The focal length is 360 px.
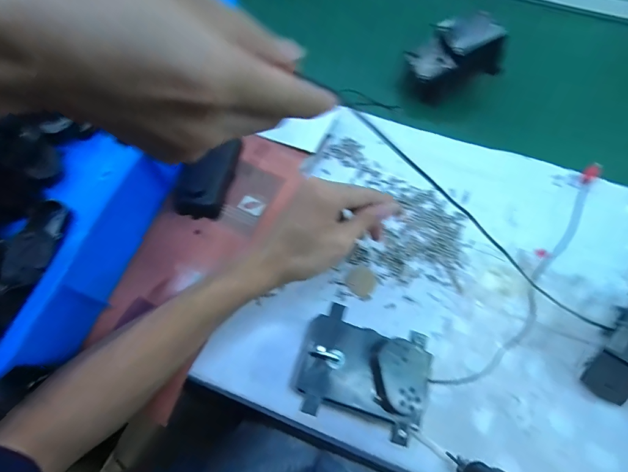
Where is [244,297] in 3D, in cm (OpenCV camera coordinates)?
(-5.5, 4.8, 28.2)

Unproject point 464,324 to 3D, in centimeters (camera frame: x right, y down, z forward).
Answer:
(14.0, 8.2, 33.1)

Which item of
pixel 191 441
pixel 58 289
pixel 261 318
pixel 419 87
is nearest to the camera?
pixel 58 289

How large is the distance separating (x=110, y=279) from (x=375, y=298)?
0.822 ft

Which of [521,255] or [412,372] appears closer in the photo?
[412,372]

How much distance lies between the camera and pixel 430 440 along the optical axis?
292 millimetres

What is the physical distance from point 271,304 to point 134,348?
120 mm

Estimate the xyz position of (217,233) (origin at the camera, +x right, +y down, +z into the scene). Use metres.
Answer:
(-0.101, -0.002, 0.375)

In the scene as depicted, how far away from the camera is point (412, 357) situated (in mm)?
280

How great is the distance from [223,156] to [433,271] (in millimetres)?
250

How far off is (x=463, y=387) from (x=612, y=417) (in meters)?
0.122

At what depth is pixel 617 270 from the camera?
35.5 cm

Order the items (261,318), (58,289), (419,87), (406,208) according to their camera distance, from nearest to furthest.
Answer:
(58,289), (261,318), (406,208), (419,87)

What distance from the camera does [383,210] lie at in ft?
0.995

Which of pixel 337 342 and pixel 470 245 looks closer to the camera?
pixel 337 342

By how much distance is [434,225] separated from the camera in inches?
14.77

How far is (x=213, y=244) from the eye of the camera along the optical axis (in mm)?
371

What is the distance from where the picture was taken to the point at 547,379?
0.309 metres

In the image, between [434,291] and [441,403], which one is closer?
[441,403]

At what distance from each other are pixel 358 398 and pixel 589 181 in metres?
0.338

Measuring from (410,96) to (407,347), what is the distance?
0.324 metres

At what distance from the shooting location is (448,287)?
0.347 metres

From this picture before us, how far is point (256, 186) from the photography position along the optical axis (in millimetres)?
394
